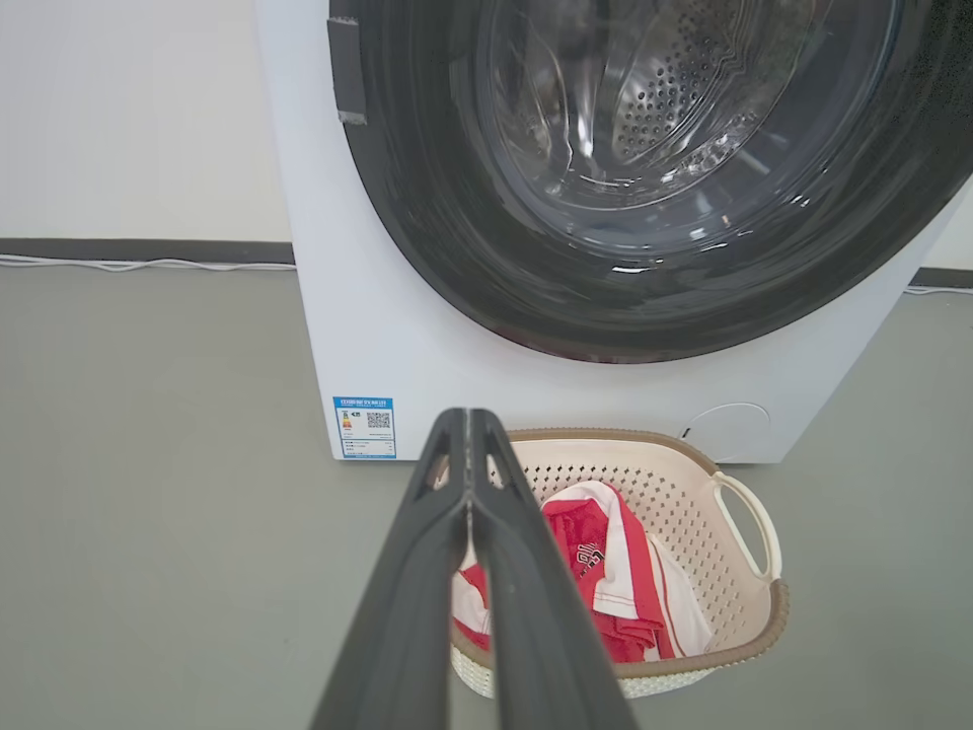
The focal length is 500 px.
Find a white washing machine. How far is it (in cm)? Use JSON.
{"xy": [619, 189], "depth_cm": 45.2}
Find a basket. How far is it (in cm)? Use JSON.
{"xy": [668, 480], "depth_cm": 52.4}
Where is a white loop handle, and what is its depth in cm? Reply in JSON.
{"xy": [723, 478], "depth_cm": 49.8}
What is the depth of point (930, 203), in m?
0.385
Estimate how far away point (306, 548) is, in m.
0.570
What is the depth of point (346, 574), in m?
0.547
